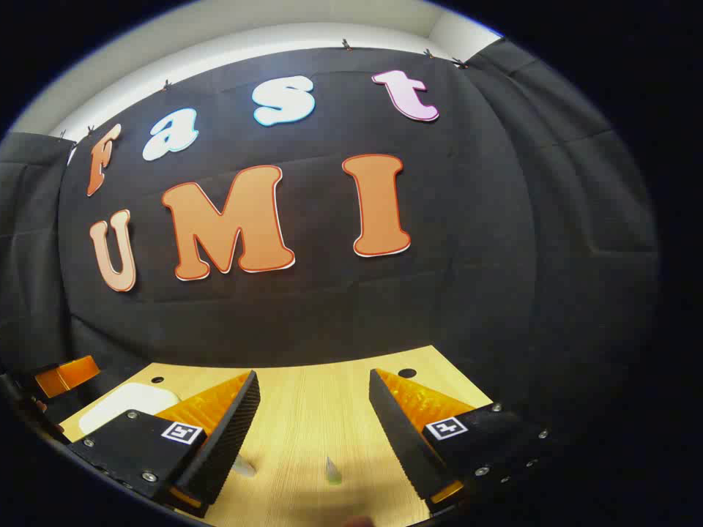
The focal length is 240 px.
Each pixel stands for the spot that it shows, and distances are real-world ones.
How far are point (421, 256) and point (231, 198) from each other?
56.7 centimetres

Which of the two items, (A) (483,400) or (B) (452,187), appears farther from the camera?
(B) (452,187)

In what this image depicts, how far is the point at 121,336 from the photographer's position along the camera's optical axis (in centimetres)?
55.6

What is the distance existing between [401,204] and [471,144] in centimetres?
39.4

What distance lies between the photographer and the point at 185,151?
50.2cm

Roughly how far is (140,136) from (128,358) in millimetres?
1022

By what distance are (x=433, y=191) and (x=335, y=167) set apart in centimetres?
30.0

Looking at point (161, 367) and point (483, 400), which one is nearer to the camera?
point (483, 400)

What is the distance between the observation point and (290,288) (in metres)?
0.635

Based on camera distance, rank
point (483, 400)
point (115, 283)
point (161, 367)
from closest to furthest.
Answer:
point (483, 400), point (115, 283), point (161, 367)

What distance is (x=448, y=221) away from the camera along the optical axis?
0.684 meters

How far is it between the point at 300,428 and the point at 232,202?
674mm

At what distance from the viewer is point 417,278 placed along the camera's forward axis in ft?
2.292

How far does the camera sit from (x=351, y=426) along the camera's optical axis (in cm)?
41.8

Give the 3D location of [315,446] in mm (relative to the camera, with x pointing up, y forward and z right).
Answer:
(-437, 350, -48)

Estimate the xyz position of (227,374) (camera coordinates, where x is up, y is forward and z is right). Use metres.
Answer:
(-0.430, 0.635, -0.402)

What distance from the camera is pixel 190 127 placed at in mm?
492

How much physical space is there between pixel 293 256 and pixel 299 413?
0.474 metres

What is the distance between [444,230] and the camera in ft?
2.250

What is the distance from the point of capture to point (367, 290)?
2.222ft

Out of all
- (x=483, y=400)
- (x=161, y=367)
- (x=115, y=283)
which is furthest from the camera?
(x=161, y=367)

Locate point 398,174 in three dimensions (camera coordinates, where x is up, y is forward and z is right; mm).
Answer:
(288, 631, 146)

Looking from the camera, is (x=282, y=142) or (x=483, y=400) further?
(x=282, y=142)
